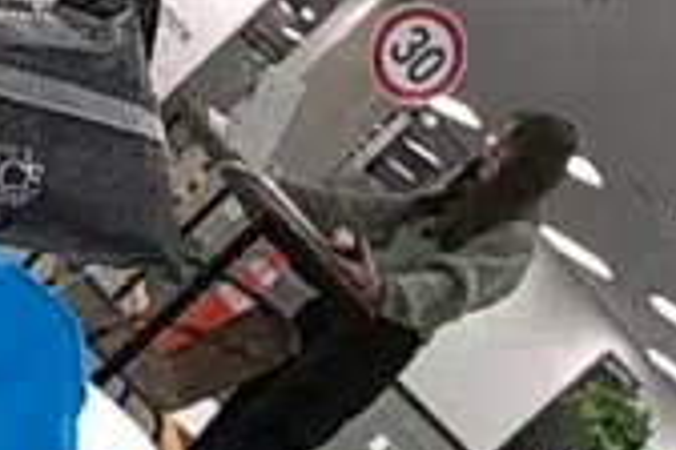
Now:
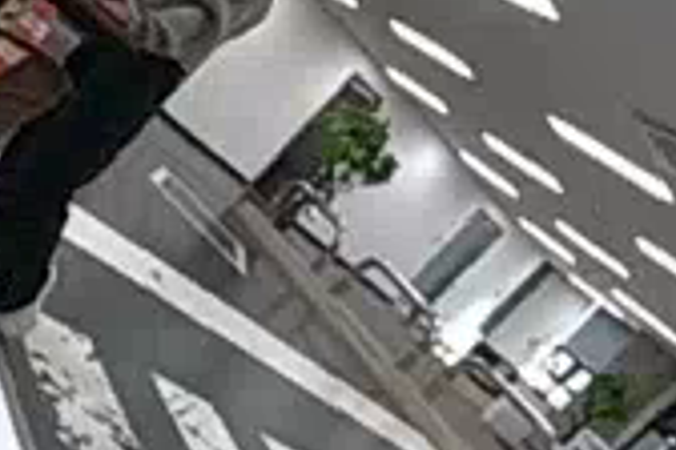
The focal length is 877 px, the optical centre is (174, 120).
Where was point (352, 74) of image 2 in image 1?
[604, 352]
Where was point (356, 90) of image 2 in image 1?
[609, 370]
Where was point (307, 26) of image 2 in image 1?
[555, 294]
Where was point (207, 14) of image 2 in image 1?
[453, 281]
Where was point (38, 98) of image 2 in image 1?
[263, 355]
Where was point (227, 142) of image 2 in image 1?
[459, 418]
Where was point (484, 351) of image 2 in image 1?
out of view
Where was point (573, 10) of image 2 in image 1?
out of view
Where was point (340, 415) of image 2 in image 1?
out of view
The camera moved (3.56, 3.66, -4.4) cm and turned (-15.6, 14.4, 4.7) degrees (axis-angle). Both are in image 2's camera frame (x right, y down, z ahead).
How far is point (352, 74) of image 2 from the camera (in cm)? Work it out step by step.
Same point in image 1: (604, 352)
Lens distortion: small
Without the rotation = (604, 352) rotated by (15.6, -14.4, -4.7) degrees = (353, 75)
Parallax in x = 353 − 352 = 1 px, too small to triangulate
Estimated depth ≈ 758.5 cm
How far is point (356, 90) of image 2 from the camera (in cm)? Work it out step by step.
Same point in image 1: (609, 370)
Lens distortion: small
Without the rotation = (609, 370) rotated by (15.6, -14.4, -4.7) degrees = (357, 90)
Parallax in x = 357 − 356 = 1 px, too small to triangulate
Estimated depth ≈ 759.9 cm
